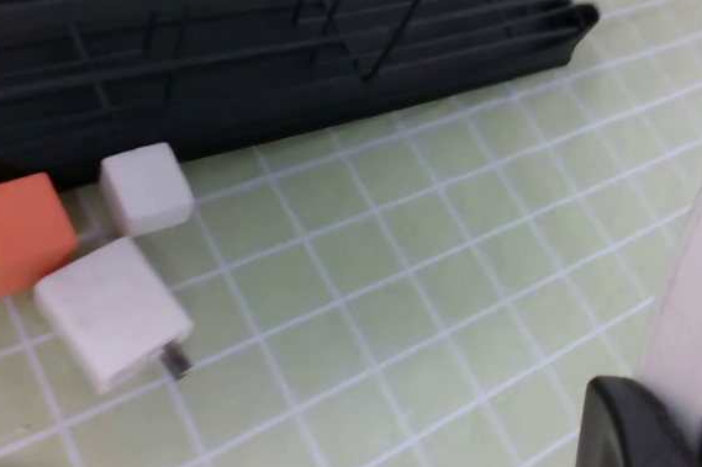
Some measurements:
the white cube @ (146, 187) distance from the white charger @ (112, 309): 63 mm.
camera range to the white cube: 351 mm.
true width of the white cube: 39 mm.
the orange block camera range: 313 mm.
